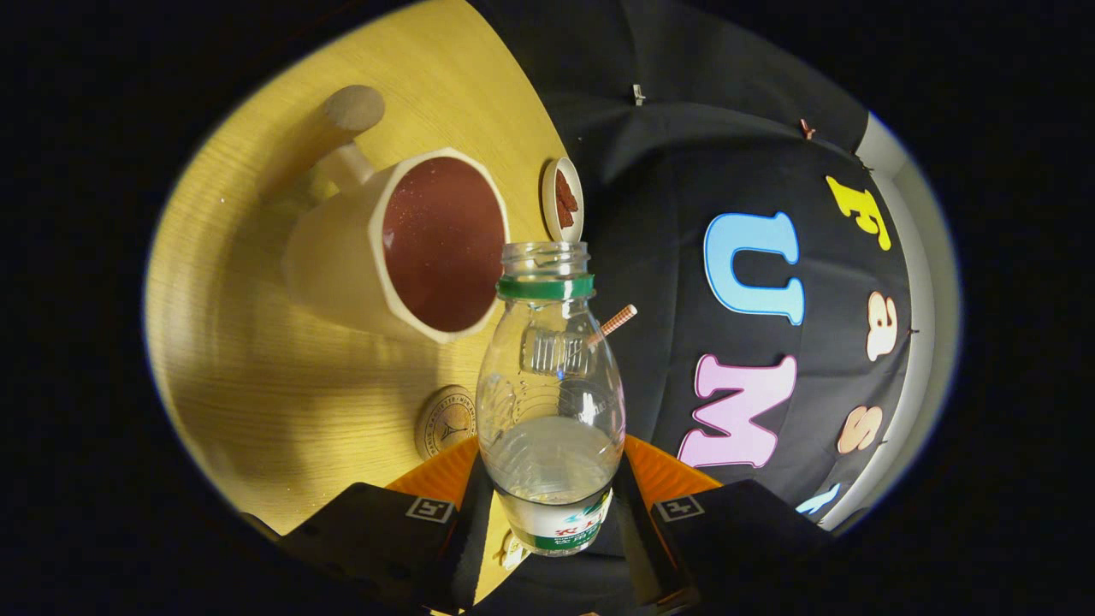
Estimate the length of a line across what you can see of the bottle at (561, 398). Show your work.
Real size ≈ 5.2 cm
Edges: (477, 398), (623, 398)
Apparent size = 623 - 477 = 146 px
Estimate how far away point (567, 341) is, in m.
0.09
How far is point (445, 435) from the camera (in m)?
0.21
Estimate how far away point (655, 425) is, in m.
0.61
